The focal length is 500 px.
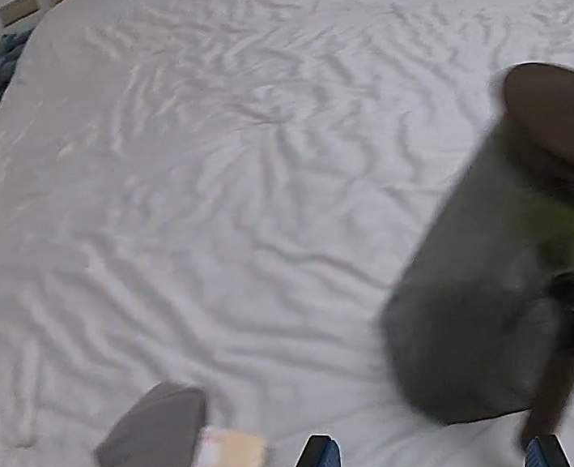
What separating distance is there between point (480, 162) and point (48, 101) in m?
0.937

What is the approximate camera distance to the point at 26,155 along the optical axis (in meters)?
0.748

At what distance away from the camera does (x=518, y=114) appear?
189 millimetres

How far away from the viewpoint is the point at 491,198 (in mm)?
221

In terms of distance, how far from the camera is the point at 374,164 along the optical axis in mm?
517

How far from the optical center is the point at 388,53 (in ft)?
2.422

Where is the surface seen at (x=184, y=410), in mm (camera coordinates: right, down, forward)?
(-75, 116, 323)

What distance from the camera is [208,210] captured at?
51.8 centimetres

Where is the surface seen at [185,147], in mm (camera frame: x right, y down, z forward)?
(-133, -111, 628)

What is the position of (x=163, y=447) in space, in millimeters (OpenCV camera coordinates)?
(-89, 136, 306)

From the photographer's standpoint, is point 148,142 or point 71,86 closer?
point 148,142

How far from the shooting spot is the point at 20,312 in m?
0.469

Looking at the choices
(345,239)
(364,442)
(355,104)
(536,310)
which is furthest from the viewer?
(355,104)

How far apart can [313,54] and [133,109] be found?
11.66 inches

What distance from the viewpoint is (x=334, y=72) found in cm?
71.3

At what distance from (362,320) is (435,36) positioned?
60.3 cm

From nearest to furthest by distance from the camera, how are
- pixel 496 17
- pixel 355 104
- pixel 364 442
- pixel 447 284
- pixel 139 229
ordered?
1. pixel 447 284
2. pixel 364 442
3. pixel 139 229
4. pixel 355 104
5. pixel 496 17

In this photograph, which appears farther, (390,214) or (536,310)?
(390,214)

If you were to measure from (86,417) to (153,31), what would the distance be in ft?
2.918

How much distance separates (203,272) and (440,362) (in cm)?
24.0

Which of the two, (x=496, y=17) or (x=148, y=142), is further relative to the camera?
(x=496, y=17)

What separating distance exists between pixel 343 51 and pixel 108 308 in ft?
1.783

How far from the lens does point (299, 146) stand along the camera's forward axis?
0.572 meters
